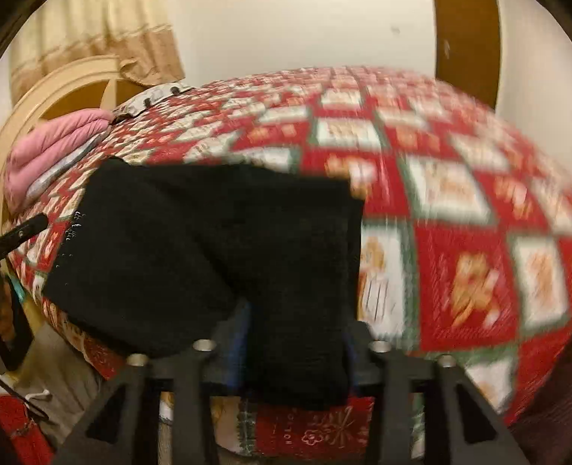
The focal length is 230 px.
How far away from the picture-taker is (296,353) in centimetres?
9.2

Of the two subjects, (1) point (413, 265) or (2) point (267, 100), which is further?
(2) point (267, 100)

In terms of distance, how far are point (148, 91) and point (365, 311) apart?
149.7cm

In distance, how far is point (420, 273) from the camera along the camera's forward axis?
132mm

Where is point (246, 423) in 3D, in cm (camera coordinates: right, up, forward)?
(-2.4, -10.9, 9.8)

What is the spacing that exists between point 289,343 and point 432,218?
14.1cm

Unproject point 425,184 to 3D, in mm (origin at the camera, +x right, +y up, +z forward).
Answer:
(125, 45, 177)

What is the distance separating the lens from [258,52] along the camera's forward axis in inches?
68.64

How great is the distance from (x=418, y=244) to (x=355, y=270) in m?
0.05

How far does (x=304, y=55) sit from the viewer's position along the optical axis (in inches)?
68.47

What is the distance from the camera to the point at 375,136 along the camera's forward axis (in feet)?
0.80

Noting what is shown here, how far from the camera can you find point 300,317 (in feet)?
0.33

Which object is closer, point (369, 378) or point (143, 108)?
point (369, 378)

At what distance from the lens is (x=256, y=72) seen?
1897 millimetres

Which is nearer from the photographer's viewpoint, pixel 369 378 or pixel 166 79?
pixel 369 378

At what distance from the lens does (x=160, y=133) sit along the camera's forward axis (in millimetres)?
430

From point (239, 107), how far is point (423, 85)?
0.63m

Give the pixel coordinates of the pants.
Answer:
[220, 243]
